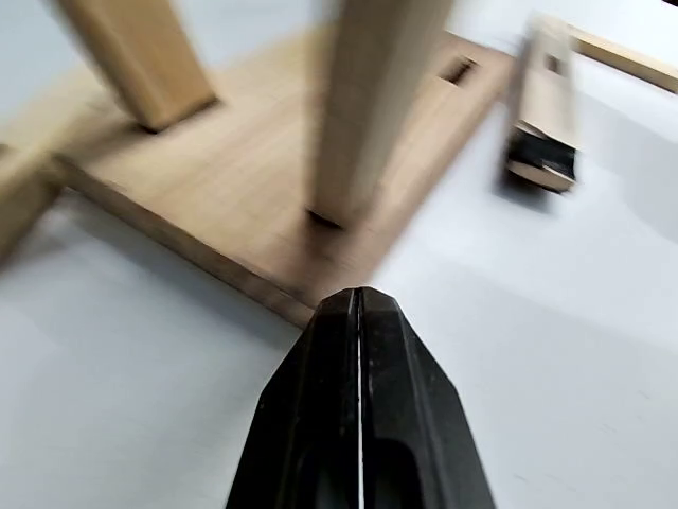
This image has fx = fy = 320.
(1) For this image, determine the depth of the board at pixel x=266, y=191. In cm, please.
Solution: approx. 12.3 cm
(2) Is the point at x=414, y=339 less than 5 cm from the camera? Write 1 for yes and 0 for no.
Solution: 0
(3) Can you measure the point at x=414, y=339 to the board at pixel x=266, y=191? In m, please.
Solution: approx. 0.085 m
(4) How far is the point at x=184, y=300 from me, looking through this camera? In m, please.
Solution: approx. 0.115 m
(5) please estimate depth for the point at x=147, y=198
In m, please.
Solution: approx. 0.125 m
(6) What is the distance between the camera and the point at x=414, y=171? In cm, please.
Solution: approx. 14.5 cm
